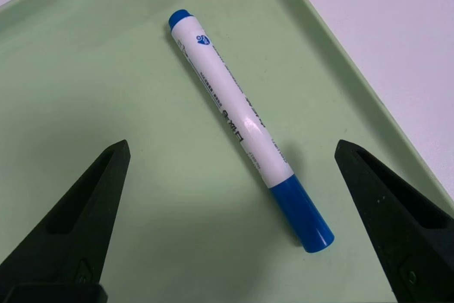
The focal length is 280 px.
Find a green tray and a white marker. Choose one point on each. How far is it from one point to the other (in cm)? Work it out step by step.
Green tray: at (23, 87), depth ≈ 16.2 cm
White marker: at (238, 116), depth ≈ 14.4 cm
Gap across the image ≈ 12.6 cm
Depth gap = 16.2 - 14.4 = 1.8 cm
Distance = √(gap across the image² + depth gap²) = √(12.6² + 1.8²) = 12.7 cm
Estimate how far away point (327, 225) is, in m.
0.14
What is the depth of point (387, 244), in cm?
8.8
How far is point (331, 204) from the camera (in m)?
0.15
